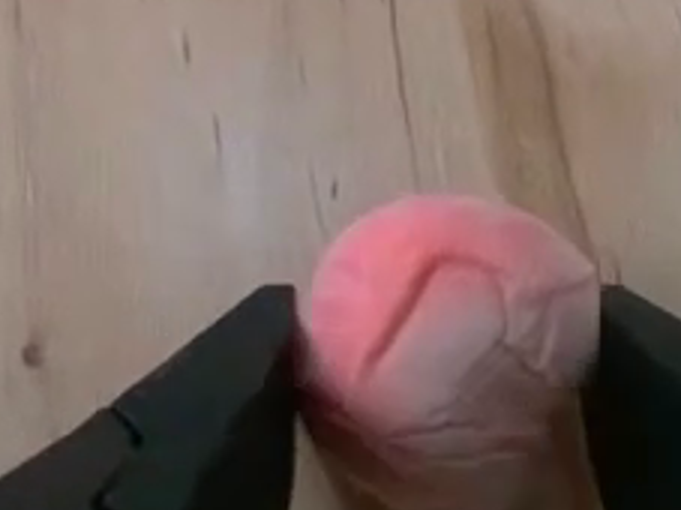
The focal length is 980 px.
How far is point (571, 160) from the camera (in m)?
0.122
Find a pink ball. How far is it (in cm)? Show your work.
Pixel: (451, 328)
Opposite edges: (366, 494), (506, 208)
Apparent span = √((506 - 366)² + (494 - 208)²) = 318 px
Real span ≈ 3.2 cm
Depth = focal length × real span / apparent span = 980 × 3.2 / 318 = 9.9 cm
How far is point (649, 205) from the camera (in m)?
0.121
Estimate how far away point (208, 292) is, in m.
0.113
